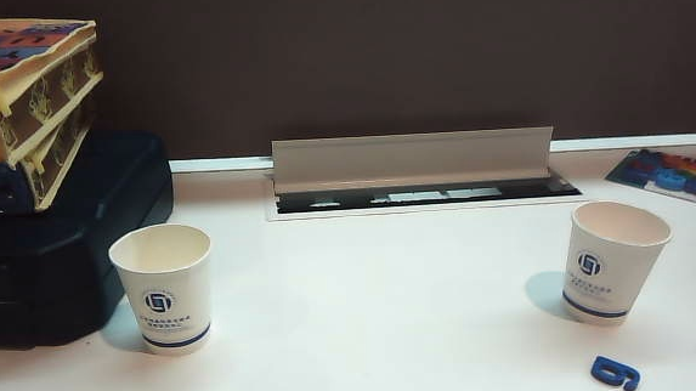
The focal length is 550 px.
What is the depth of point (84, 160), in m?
0.54
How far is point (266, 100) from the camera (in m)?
0.70
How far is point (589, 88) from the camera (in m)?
0.74
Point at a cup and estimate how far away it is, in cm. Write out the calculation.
Position in the image: (159, 260)
Edges: (150, 226), (200, 344)
Size in the image = √((200 − 150)² + (344 − 226)²) = 128 px
True size ≈ 10.1 cm
Depth = focal length × true size ÷ size in the image = 550 × 10.1 ÷ 128 = 43.4 cm
